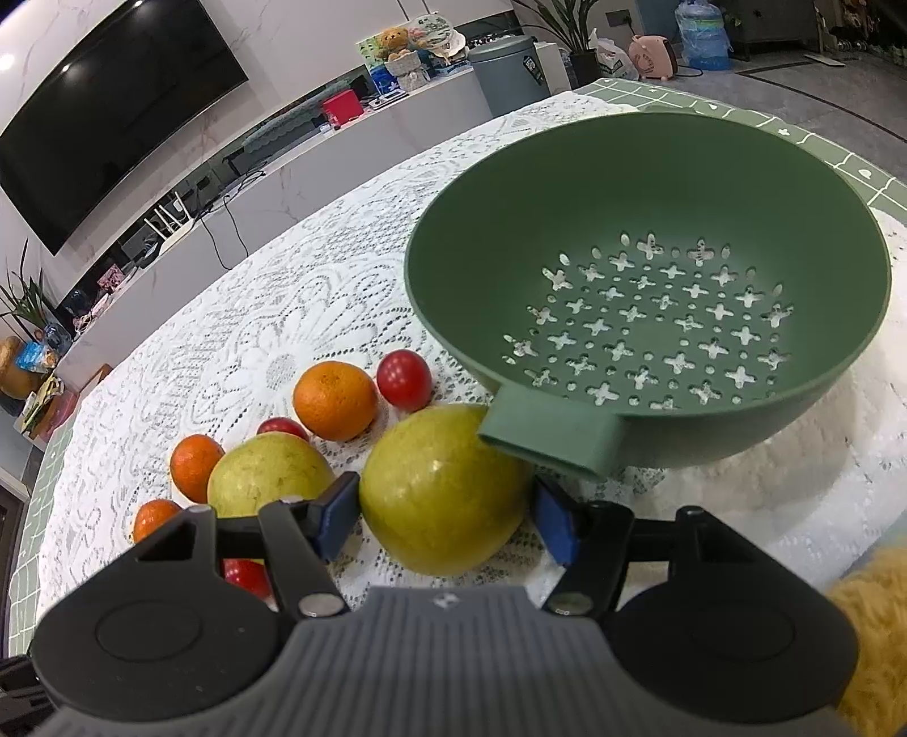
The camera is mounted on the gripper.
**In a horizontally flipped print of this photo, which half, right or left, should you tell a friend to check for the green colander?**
left

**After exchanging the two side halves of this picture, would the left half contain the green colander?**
yes

